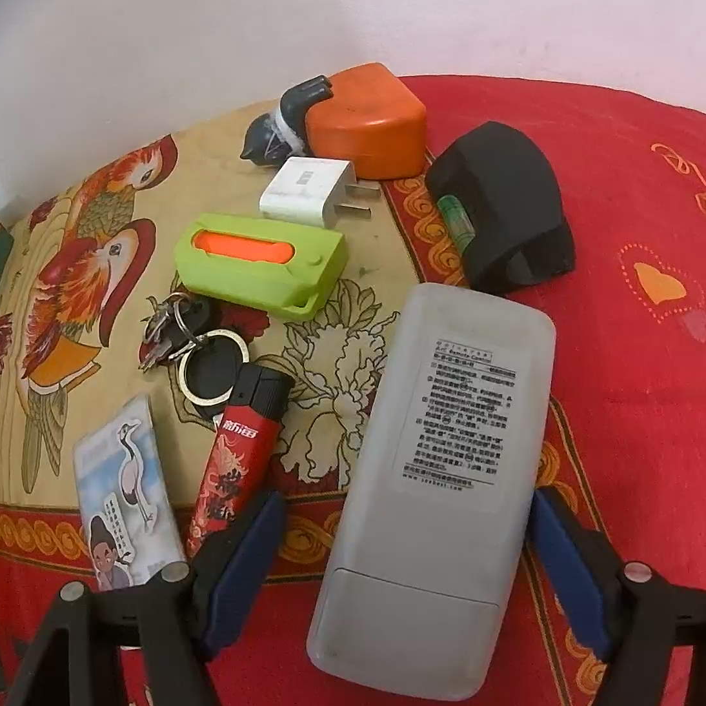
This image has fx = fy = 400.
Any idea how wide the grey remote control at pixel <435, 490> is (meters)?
Maybe 0.050 meters.
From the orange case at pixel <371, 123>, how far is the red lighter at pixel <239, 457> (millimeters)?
My estimate is 137 millimeters.
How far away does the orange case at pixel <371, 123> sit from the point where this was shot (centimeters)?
I'd estimate 13.6 centimeters.
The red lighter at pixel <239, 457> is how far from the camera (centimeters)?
11.2 centimeters or so.
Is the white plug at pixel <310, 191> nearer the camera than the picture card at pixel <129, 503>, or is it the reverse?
That's the picture card.
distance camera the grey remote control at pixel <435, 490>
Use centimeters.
10.2 centimeters from the camera.
